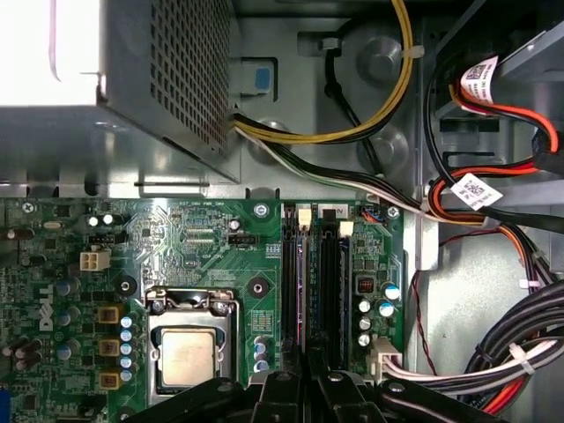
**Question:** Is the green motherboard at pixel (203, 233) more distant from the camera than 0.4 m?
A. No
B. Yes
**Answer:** A. No

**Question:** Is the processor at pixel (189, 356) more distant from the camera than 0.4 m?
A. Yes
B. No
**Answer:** B. No

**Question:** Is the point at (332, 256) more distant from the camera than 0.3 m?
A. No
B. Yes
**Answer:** A. No

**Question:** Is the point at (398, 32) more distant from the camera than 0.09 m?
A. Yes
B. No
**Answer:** A. Yes

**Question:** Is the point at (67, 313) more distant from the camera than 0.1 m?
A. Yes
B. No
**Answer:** A. Yes

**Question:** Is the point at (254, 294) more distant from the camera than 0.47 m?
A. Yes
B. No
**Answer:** B. No

